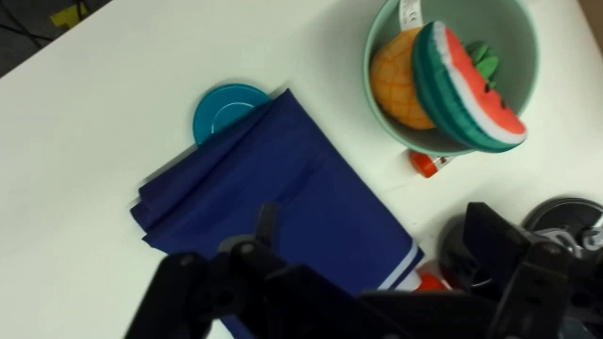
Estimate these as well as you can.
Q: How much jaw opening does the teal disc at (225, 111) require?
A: 4.1 centimeters
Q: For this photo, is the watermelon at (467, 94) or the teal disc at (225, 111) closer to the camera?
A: the watermelon
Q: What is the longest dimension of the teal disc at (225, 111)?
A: 8.0 centimeters
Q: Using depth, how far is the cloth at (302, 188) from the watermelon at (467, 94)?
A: 19.4 centimeters
